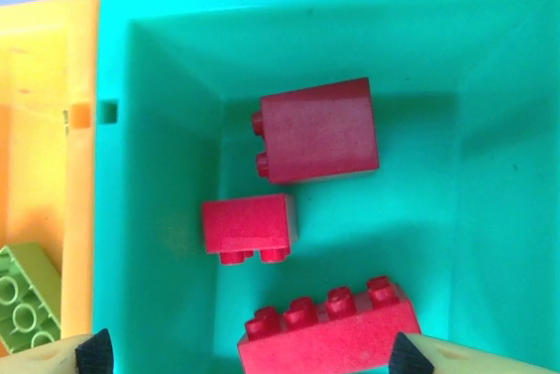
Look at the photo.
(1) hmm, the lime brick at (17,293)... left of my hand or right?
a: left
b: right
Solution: a
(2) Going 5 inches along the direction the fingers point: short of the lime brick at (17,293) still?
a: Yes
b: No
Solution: b
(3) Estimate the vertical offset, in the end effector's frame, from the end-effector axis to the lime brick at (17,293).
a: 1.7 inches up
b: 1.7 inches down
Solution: b
